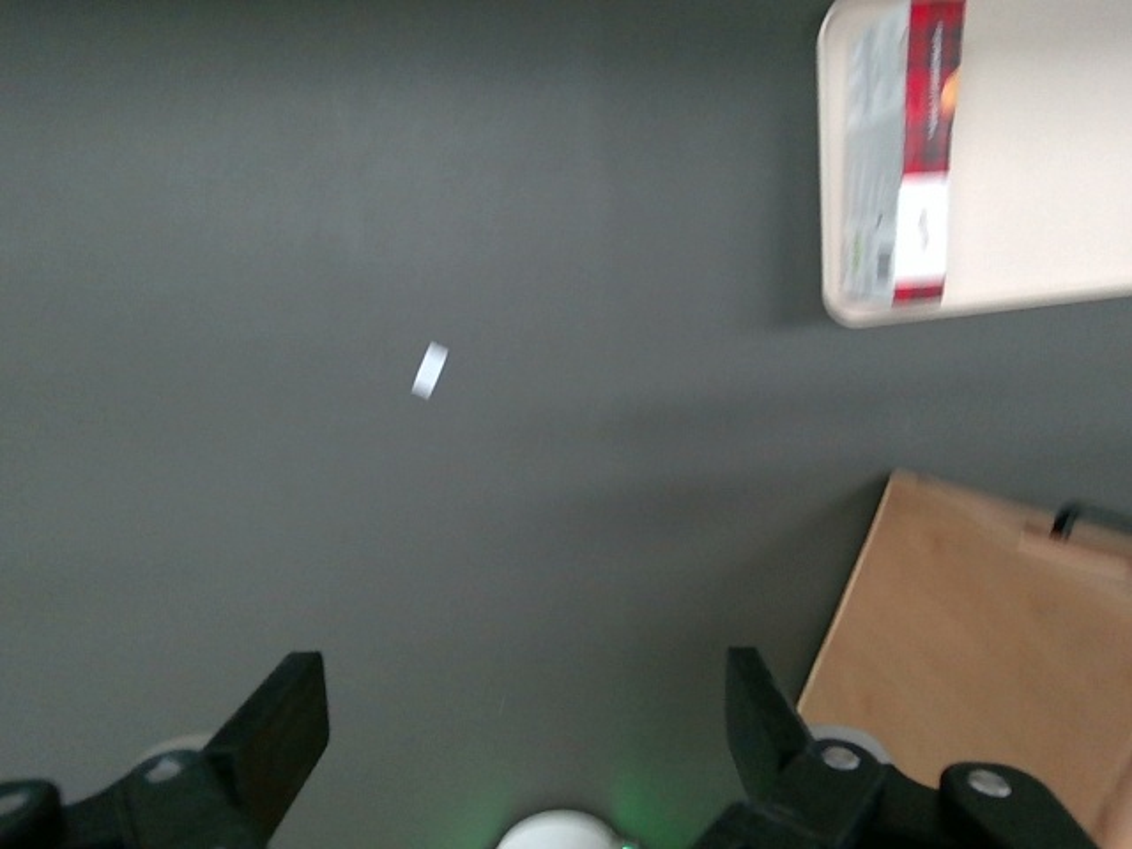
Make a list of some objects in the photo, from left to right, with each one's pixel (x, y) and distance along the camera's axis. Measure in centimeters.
- small white strip: [435, 356], 61.4 cm
- red and white package: [904, 69], 48.2 cm
- brown wooden box: [961, 630], 52.2 cm
- beige plastic tray: [1042, 160], 59.2 cm

